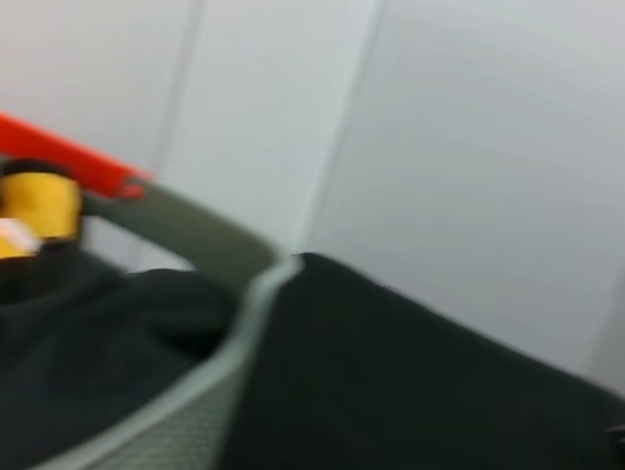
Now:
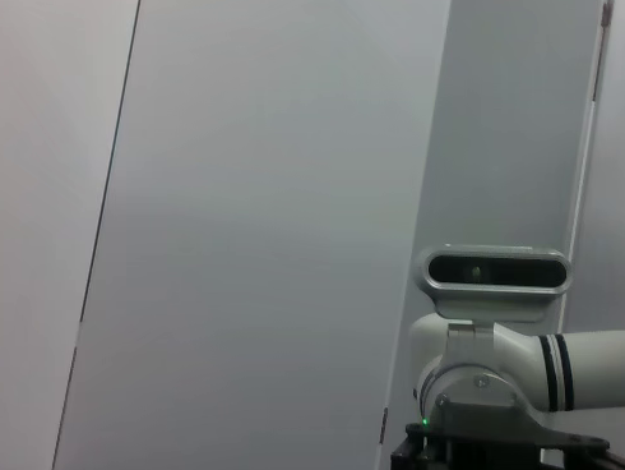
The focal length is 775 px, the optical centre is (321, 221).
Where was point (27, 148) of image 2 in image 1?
out of view
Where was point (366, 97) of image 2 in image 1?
out of view
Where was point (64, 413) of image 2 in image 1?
[317, 197]
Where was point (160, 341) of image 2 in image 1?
[413, 151]
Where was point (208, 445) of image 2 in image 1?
[439, 255]
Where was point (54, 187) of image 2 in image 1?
out of view
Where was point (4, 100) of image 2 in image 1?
out of view
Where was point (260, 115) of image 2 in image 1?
out of view
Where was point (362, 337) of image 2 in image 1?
[616, 189]
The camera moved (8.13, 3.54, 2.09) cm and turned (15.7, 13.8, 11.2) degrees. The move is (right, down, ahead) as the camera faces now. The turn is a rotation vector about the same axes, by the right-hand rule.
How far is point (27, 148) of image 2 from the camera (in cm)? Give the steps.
In image 1: out of view, so can't triangulate
Estimated depth ≈ 78.6 cm
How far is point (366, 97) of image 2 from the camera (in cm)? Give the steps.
In image 1: out of view, so can't triangulate
Estimated depth ≈ 97.0 cm
